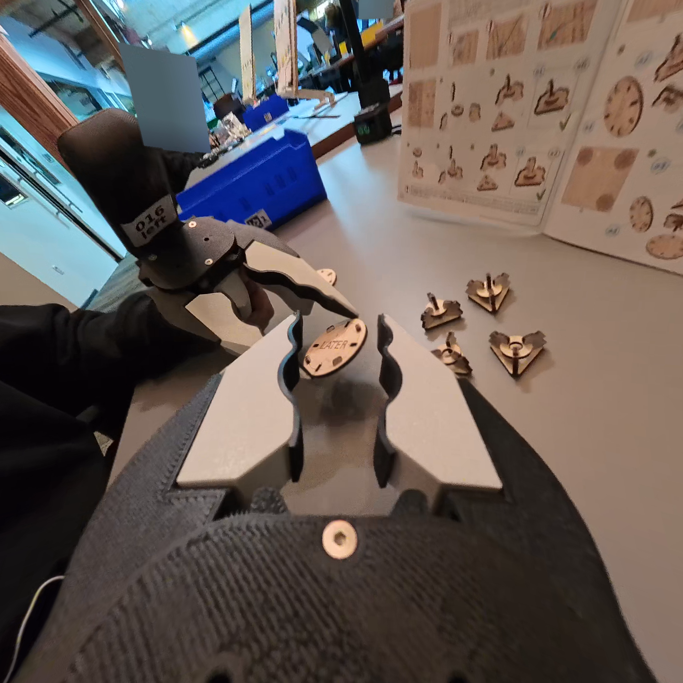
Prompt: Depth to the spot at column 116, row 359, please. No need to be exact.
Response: 34 centimeters

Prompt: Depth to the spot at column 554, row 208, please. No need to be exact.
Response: 23 centimeters

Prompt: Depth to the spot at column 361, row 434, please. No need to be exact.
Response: 20 centimeters

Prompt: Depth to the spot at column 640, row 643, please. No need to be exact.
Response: 10 centimeters

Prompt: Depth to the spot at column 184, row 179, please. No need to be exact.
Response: 159 centimeters

